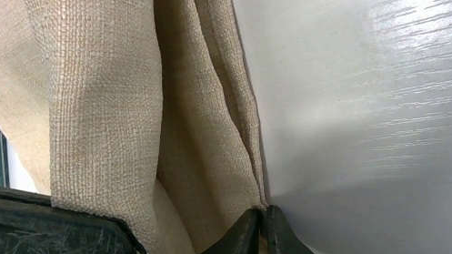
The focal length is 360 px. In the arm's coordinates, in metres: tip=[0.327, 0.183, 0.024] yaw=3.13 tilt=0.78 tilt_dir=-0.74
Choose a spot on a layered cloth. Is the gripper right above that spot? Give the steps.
Layered cloth: pixel (111, 95)
Where the gripper would land: (265, 215)
Gap right in the picture ≈ -0.012 m
Gap up in the picture ≈ 0.057 m
Picture right, in the arm's axes = (cos(yaw), sin(yaw)) = (cos(3.13), sin(3.13)) = (-1.000, 0.012)
Picture up, in the arm's axes = (-sin(yaw), cos(yaw)) = (-0.012, -1.000)
Move = gap right * picture right + gap up * picture up = -0.012 * (-1.000, 0.012) + 0.057 * (-0.012, -1.000) = (0.011, -0.057) m
New position = tip + move = (0.327, 0.183) + (0.011, -0.057) = (0.338, 0.126) m
Distance to move = sqrt(0.011^2 + (-0.057)^2) = 0.058 m
Lined up (within 0.02 m)? 0.058 >= 0.02, so no
